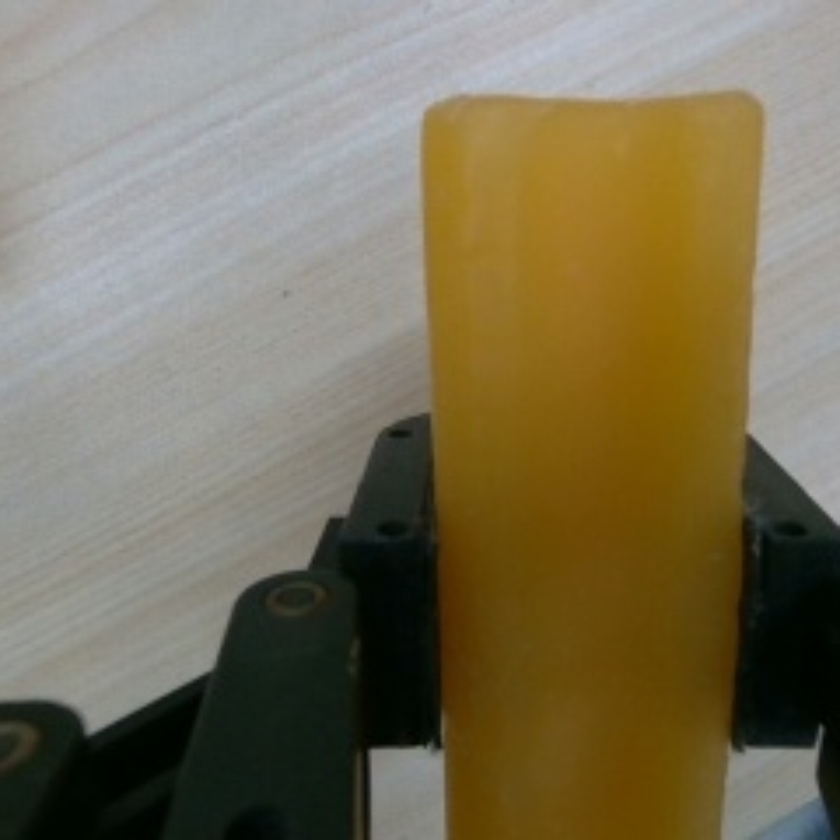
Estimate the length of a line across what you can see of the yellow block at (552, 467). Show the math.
Physical size ≈ 3.1 cm
Opposite edges: (435, 467), (740, 467)
Apparent size = 740 - 435 = 305 px
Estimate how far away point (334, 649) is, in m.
0.065
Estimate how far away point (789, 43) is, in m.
0.190
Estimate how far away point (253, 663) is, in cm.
6.3
